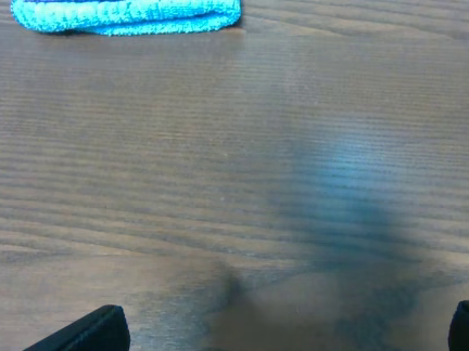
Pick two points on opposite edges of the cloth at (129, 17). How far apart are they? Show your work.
Actual span ≈ 15.8 cm
Opposite edges: (15, 17), (238, 17)
Span in the image = 238 - 15 = 223 px
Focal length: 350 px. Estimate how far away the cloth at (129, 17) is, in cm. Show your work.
Depth = focal length × actual span / span in the image = 350 × 15.8 / 223 = 24.8 cm
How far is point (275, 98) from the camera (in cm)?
23.8
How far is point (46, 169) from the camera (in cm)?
21.0
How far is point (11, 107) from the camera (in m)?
0.232
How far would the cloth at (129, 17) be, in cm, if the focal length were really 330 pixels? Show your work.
Depth = focal length × actual span / span in the image = 330 × 15.8 / 223 = 23.4 cm
